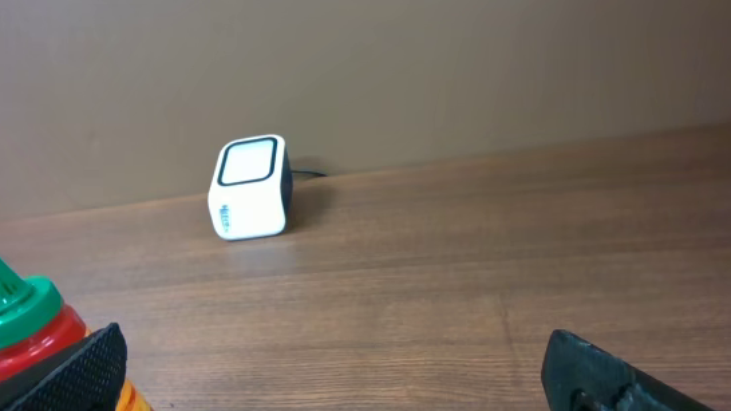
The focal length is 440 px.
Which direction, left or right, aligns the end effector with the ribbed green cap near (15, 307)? left
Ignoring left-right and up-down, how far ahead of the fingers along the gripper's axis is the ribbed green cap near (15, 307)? 7.7 centimetres
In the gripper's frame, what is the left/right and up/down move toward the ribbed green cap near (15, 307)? 14.0 centimetres to the left; 5.3 centimetres down
